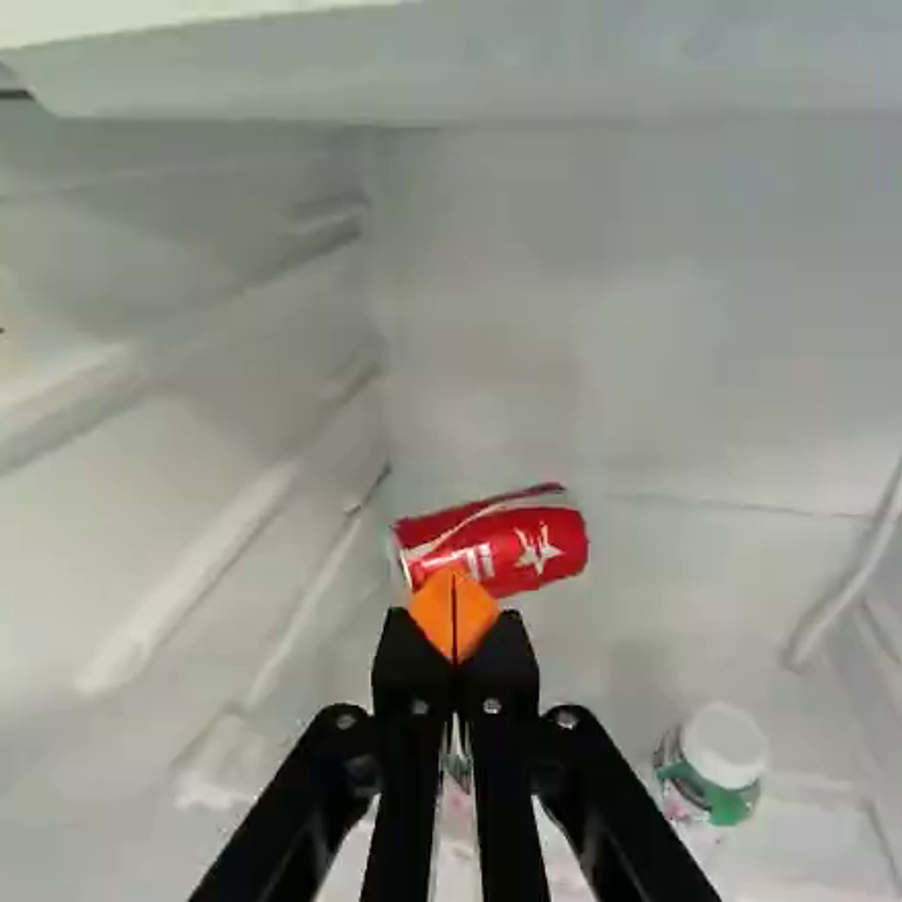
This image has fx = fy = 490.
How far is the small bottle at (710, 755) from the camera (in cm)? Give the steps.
Actual size ≈ 6.1 cm
Edge pixels: (704, 821), (716, 701)
Size in pixels = √((716 − 704)² + (821 − 701)²) = 121 px
Depth = focal length × actual size ÷ size in pixels = 490 × 6.1 ÷ 121 = 24.7 cm
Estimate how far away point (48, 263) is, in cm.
13.0
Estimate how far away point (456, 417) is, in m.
0.379
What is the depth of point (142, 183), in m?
0.155
